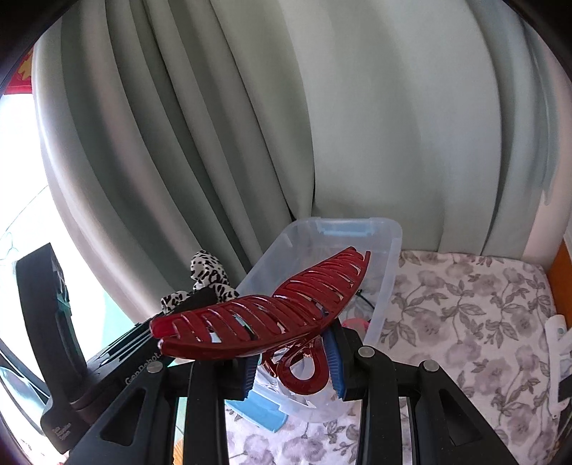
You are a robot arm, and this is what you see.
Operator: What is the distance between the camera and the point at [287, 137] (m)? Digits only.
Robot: 0.376
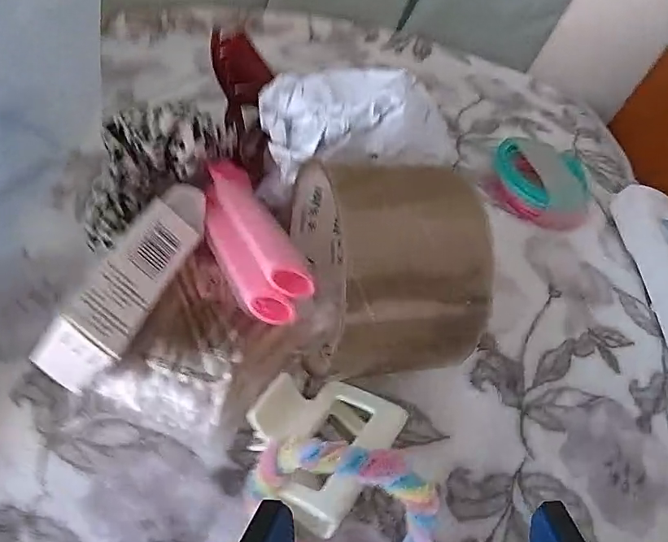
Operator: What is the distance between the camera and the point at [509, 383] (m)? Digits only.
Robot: 0.216
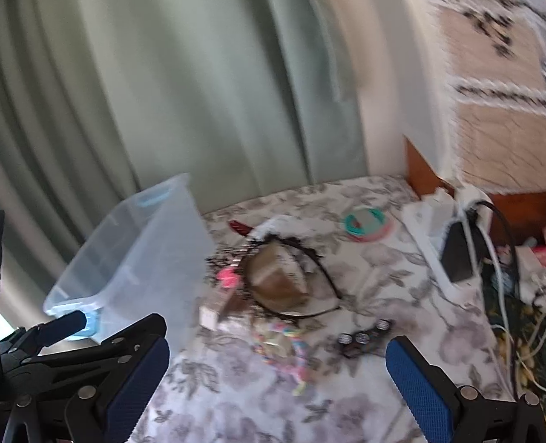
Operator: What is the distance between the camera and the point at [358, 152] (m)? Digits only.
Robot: 0.523
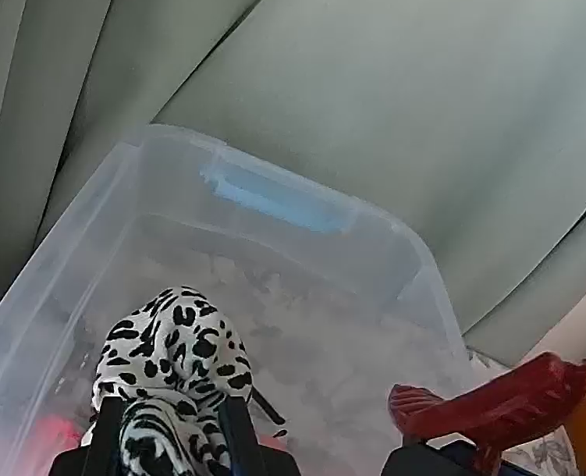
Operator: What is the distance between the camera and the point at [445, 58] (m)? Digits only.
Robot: 0.331
